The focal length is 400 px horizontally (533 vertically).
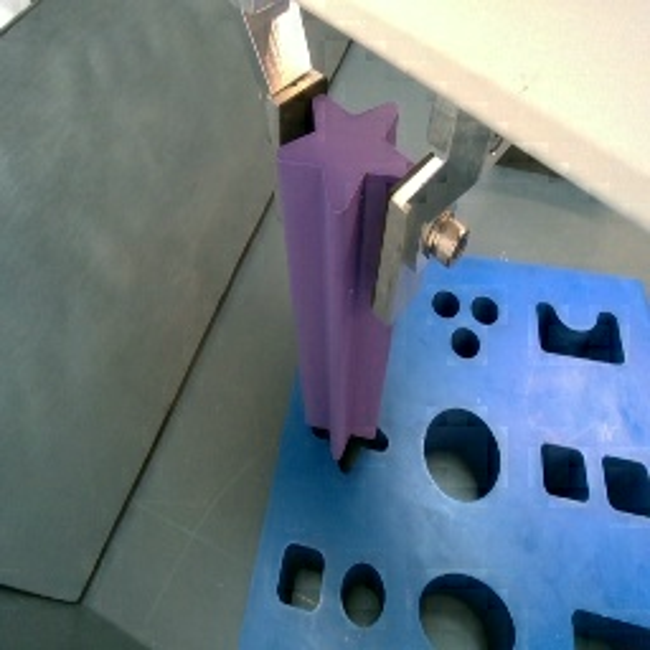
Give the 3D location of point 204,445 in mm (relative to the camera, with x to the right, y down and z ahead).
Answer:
(-86, 67, 303)

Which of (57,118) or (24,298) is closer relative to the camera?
(24,298)

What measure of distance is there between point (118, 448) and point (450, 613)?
0.237 m

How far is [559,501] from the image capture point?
215 mm

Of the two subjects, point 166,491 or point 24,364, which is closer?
point 24,364

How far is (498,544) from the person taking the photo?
209 mm

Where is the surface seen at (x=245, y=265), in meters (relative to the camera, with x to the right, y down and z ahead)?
(-0.069, -0.045, 0.381)

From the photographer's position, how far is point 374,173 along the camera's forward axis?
121 mm

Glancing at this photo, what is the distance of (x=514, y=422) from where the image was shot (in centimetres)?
23.8

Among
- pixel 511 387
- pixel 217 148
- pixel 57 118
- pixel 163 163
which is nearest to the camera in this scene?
pixel 511 387

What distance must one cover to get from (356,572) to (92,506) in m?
0.182

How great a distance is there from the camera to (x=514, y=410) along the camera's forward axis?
24.1 cm

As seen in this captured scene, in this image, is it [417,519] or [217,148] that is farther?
[217,148]

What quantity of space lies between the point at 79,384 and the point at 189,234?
12.7 centimetres

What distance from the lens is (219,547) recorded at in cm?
26.9

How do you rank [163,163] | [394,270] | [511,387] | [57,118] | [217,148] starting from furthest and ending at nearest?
[217,148] → [163,163] → [57,118] → [511,387] → [394,270]

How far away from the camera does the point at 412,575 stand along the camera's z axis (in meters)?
0.206

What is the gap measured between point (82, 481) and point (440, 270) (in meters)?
0.274

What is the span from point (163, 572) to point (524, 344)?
266mm

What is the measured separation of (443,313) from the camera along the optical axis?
0.970 feet

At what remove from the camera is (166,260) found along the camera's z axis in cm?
32.8

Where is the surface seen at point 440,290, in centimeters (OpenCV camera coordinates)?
(8.9, -2.0, 28.6)

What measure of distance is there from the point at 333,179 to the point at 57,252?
0.244 meters
